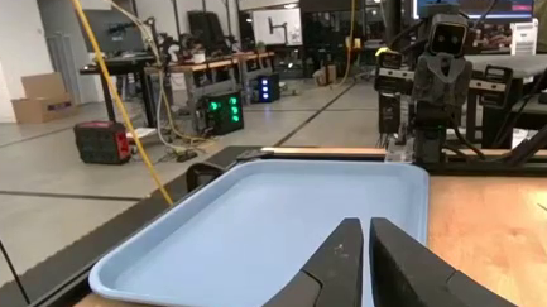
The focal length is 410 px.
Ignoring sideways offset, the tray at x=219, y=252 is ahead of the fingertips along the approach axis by 35.0cm.
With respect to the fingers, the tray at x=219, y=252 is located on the left.
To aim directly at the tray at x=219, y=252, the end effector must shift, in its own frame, down.
